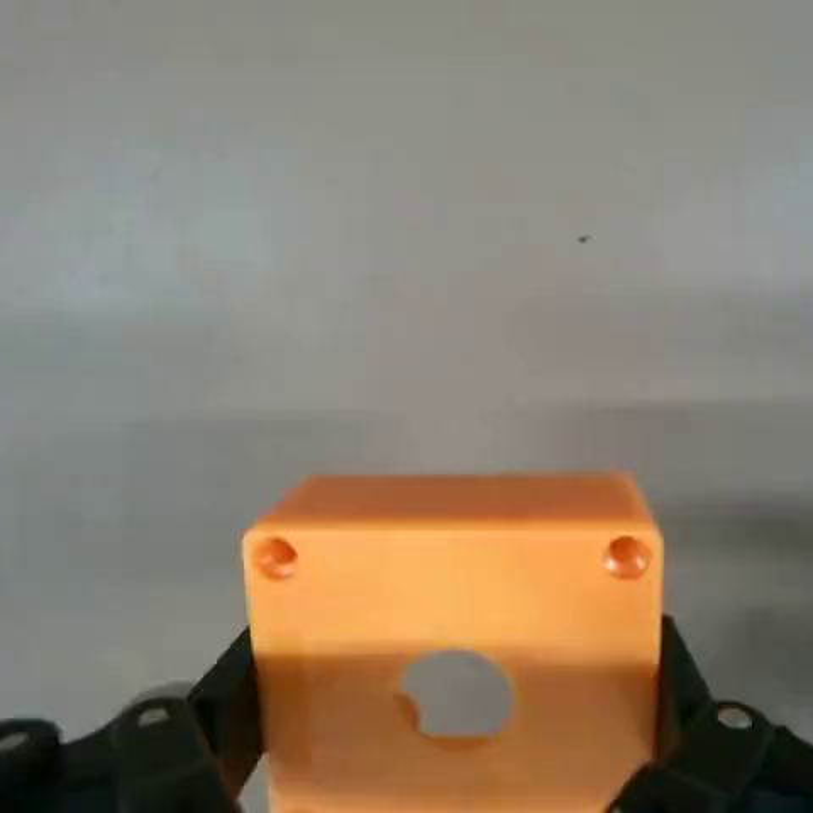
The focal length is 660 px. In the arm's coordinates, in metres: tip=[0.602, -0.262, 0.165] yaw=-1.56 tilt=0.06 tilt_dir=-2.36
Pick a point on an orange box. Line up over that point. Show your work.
Orange box: pixel (532, 571)
Where the gripper would land: (478, 462)
Error right in the picture: about 0.012 m
Error up in the picture: about 0.029 m (measured in the arm's xy plane; from this camera angle, the point appears below the landing spot)
Picture right, in the arm's axes = (cos(yaw), sin(yaw)) = (cos(-1.56), sin(-1.56)) = (0.011, -1.000)
Picture up, in the arm's axes = (-sin(yaw), cos(yaw)) = (1.000, 0.011)
Move = error right * picture right + error up * picture up = 0.012 * (0.011, -1.000) + 0.029 * (1.000, 0.011) = (0.029, -0.012) m
Target = tip + move = (0.602, -0.262) + (0.029, -0.012) = (0.631, -0.274) m
Length of the move = sqrt(0.029^2 + (-0.012)^2) = 0.031 m
Lined up already (within 0.02 m)? 0.031 >= 0.02, so no
